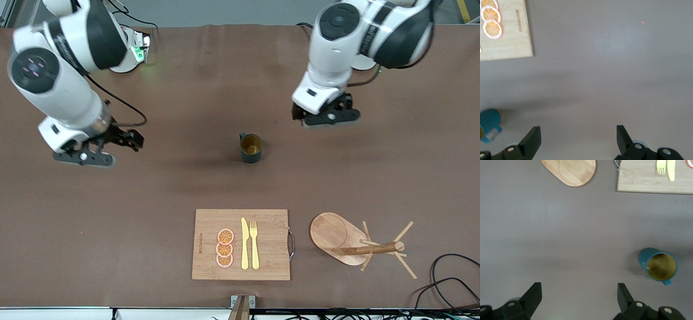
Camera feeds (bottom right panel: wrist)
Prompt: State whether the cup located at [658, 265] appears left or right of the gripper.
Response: Right for the cup located at [658, 265].

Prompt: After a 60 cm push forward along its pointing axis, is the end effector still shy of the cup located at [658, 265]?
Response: No.

